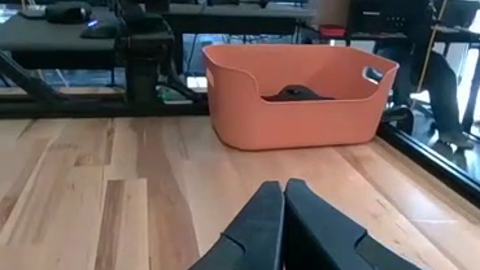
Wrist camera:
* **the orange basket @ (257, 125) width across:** 25.0 centimetres
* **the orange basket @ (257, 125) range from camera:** 56.5 centimetres
